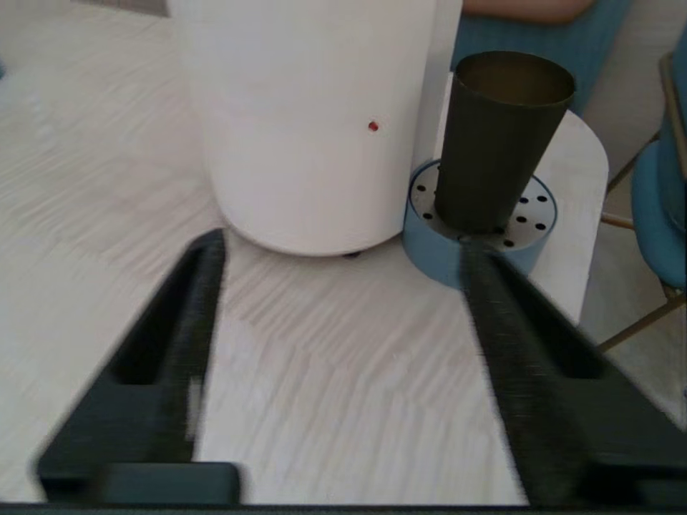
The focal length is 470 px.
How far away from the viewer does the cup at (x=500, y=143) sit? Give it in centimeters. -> roughly 30.8 centimeters
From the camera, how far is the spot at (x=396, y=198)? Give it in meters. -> roughly 0.380 meters
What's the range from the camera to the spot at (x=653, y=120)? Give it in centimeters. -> roughly 133.6 centimeters
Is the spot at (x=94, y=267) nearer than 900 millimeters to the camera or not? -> yes
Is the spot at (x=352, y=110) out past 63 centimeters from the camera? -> no
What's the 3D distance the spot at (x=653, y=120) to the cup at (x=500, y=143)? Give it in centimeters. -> roughly 129.8 centimeters
